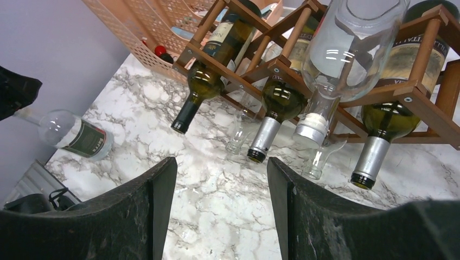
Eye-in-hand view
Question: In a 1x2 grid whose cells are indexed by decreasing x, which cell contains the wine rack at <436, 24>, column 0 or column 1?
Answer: Column 0

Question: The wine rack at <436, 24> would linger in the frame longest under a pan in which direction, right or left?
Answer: Right

